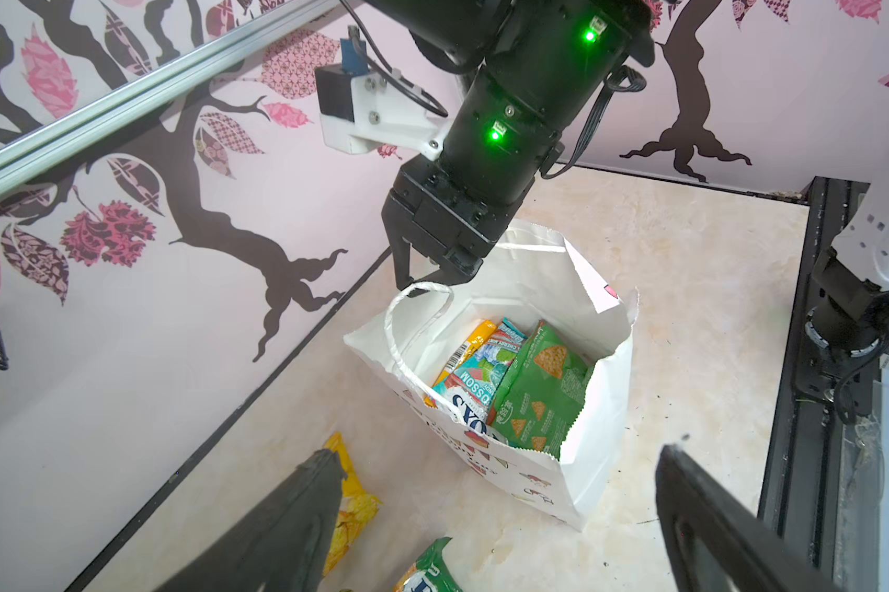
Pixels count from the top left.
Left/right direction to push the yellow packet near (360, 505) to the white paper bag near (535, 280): right.
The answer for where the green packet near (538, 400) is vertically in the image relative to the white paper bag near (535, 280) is down.
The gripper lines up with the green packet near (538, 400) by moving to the right.
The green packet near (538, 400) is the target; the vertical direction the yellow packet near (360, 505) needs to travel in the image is up.
